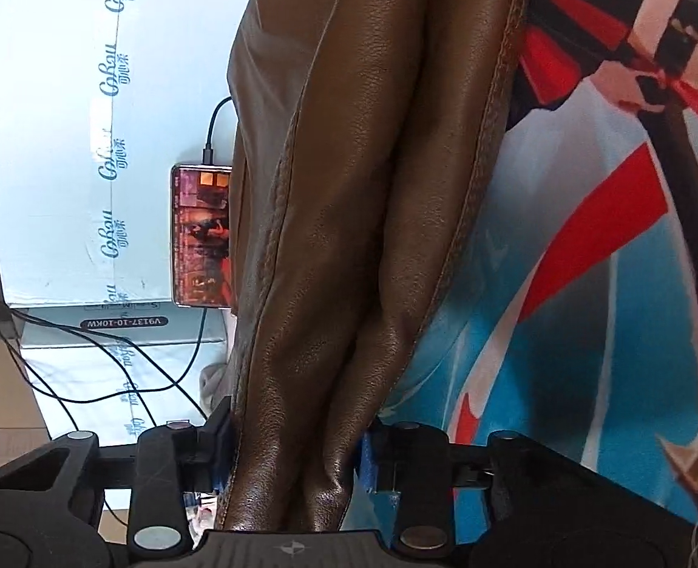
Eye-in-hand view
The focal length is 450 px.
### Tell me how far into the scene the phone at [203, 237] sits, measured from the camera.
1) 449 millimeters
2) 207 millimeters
1) 449 millimeters

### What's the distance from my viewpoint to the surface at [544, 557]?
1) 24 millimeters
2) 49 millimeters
2) 49 millimeters

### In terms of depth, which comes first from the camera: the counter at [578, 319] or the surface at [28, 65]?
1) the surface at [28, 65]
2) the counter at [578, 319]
2) the counter at [578, 319]

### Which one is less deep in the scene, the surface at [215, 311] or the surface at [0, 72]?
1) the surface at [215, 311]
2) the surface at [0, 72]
2) the surface at [0, 72]

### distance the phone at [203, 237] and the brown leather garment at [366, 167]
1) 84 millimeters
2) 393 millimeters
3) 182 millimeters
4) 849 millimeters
2) 393 millimeters

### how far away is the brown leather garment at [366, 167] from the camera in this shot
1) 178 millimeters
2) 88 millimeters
2) 88 millimeters

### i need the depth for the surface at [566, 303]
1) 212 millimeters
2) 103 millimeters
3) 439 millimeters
2) 103 millimeters

